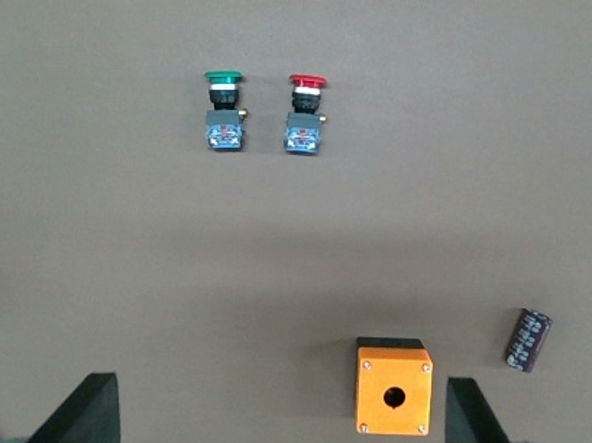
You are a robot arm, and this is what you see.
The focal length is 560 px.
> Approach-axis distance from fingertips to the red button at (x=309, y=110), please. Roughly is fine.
Around 0.42 metres to go.
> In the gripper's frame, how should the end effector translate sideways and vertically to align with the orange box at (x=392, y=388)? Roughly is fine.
The gripper should go 0.08 metres to the right and 0.19 metres down.
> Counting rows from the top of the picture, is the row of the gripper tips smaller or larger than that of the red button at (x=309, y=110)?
The row number is larger for the gripper tips.
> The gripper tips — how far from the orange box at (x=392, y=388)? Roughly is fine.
Roughly 0.43 metres.
